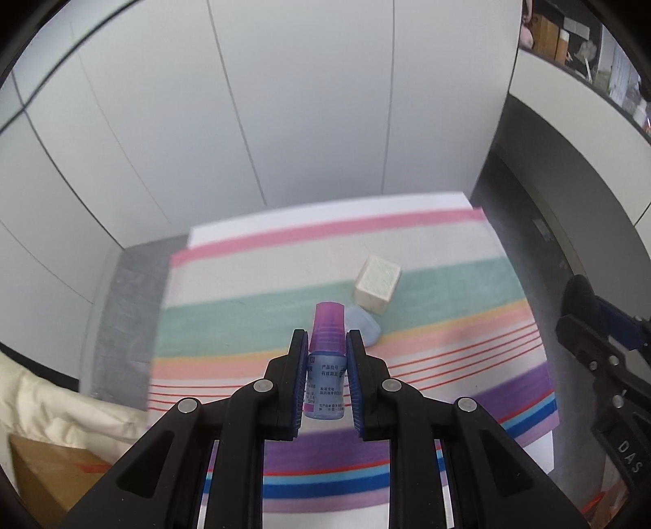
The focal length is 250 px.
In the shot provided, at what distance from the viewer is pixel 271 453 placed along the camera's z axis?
23.6 cm

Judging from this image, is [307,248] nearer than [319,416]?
No

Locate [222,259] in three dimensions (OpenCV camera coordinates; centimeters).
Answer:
(-16.3, -2.7, 38.1)

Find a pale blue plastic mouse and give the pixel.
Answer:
[363, 329]

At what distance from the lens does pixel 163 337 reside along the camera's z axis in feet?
1.040

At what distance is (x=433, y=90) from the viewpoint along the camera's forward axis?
1.814 ft

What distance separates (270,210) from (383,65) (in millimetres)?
685

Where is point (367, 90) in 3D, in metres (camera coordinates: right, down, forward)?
(0.127, -0.536, 0.573)

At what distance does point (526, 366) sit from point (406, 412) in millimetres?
339

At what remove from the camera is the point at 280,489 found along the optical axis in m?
0.211

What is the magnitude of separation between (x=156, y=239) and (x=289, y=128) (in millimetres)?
852

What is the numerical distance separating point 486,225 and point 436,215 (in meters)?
0.102

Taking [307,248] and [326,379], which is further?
[307,248]

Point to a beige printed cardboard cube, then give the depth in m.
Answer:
(376, 286), 0.282 m

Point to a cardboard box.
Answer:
[45, 475]

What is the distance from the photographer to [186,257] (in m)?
0.391

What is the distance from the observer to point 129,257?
1007 millimetres

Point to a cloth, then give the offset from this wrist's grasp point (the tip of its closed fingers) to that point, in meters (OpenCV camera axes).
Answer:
(448, 245), offset (0.199, -0.084, 0.234)

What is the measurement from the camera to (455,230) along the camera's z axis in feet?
1.247

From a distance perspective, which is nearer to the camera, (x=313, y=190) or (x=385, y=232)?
(x=385, y=232)

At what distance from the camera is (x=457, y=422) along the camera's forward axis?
0.183 ft
